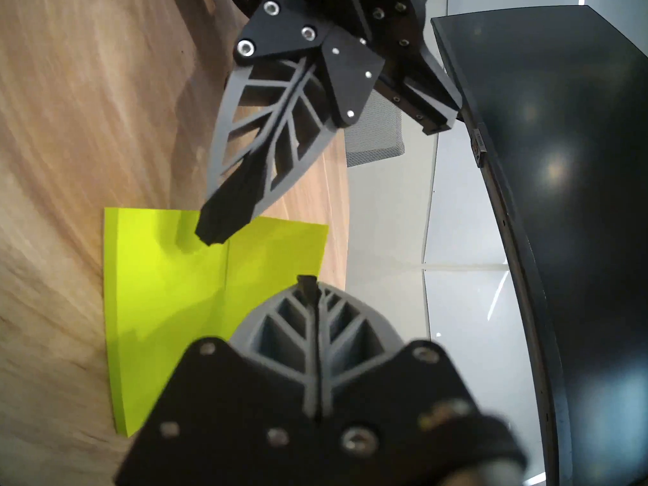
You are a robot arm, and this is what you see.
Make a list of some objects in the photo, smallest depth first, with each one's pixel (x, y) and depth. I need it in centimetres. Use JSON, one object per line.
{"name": "yellow-green paper sheet", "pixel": [166, 290], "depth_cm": 10.8}
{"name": "gray mesh panel", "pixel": [377, 135], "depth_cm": 121.2}
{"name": "whiteboard", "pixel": [463, 231], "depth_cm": 254.6}
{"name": "whiteboard", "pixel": [475, 315], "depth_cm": 258.6}

